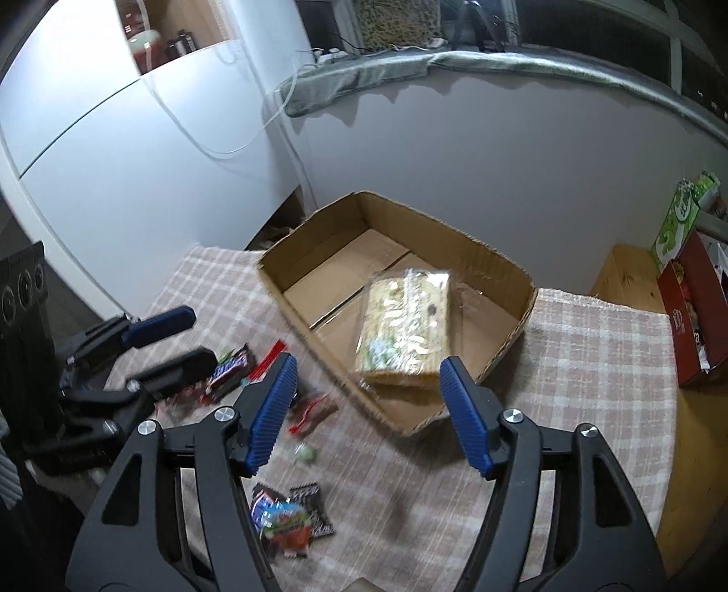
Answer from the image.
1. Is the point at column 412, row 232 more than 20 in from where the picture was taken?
no
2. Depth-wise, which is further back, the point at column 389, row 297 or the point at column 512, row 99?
point at column 512, row 99
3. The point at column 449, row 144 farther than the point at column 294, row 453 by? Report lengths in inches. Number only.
14
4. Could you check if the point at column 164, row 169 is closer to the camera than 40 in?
yes
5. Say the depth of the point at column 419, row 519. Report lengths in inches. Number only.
6
